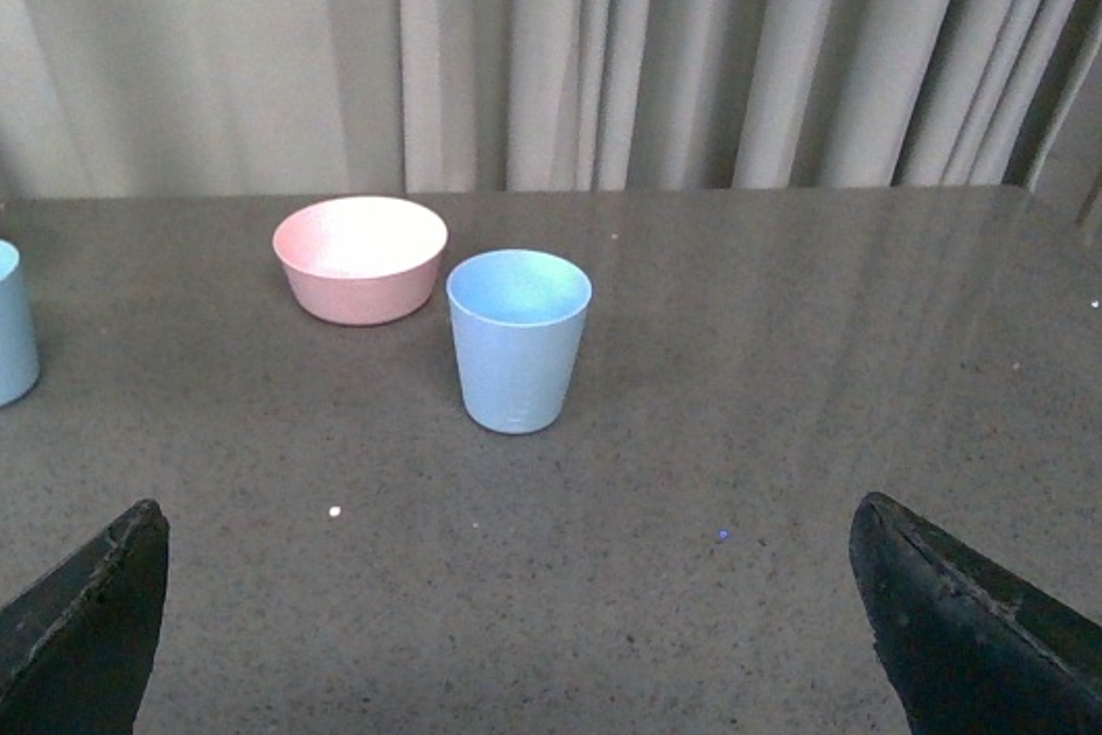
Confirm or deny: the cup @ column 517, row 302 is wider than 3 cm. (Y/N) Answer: Y
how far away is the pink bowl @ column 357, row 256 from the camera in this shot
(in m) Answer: 0.63 m
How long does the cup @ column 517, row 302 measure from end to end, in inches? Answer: 4 in
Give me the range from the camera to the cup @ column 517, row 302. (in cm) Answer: 48 cm
